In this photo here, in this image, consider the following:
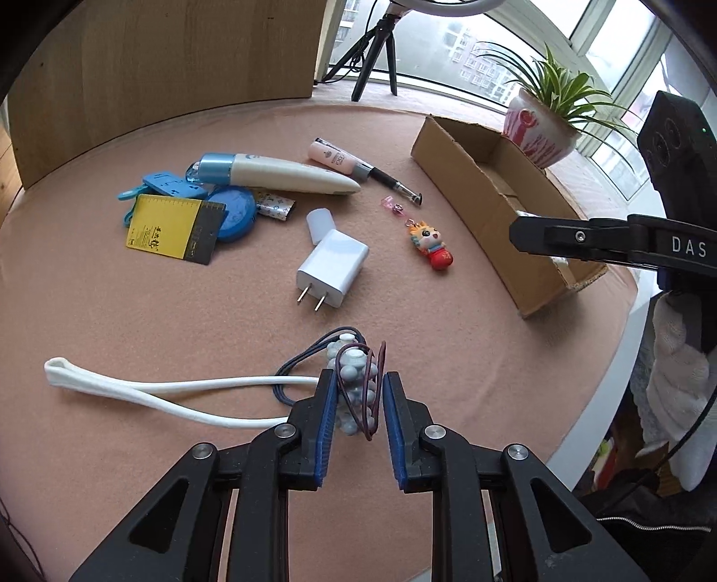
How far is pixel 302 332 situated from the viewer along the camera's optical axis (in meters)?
0.181

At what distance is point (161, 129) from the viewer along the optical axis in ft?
0.831

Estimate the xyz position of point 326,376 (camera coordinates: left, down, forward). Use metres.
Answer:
(0.014, 0.029, 0.109)

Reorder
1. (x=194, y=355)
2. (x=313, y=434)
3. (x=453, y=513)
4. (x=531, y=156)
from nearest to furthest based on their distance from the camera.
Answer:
(x=453, y=513) → (x=313, y=434) → (x=194, y=355) → (x=531, y=156)

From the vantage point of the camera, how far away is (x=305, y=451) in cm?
7.1

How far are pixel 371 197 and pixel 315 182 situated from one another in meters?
0.069

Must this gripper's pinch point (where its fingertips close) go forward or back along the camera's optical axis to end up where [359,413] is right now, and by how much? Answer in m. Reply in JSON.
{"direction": "back", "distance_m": 0.018}

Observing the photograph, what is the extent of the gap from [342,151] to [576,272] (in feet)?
1.121

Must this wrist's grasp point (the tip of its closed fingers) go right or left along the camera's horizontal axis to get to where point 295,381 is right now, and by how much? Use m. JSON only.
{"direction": "left", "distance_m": 0.040}

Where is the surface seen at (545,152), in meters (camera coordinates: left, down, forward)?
(-0.354, -0.293, 0.380)

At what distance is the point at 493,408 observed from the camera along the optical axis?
0.187m

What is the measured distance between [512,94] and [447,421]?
1085mm

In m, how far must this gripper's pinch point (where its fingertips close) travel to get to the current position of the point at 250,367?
0.075

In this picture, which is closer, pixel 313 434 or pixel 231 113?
pixel 313 434

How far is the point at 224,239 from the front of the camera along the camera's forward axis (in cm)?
19.1

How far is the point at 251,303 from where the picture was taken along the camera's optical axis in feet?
0.591

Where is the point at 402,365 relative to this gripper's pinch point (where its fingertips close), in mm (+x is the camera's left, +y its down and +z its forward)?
(-30, 7, 57)

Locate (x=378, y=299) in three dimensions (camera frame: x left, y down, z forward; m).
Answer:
(-0.014, -0.004, 0.207)

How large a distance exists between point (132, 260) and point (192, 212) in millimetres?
66

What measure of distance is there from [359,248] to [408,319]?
6.4 cm

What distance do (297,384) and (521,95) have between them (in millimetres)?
602

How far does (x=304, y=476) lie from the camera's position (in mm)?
63

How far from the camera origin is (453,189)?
27.6cm

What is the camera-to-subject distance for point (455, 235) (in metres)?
0.267

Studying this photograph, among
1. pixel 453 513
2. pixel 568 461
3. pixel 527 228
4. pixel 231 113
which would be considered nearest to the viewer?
pixel 453 513

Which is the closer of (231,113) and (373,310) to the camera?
(373,310)

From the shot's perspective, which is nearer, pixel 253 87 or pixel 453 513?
pixel 453 513
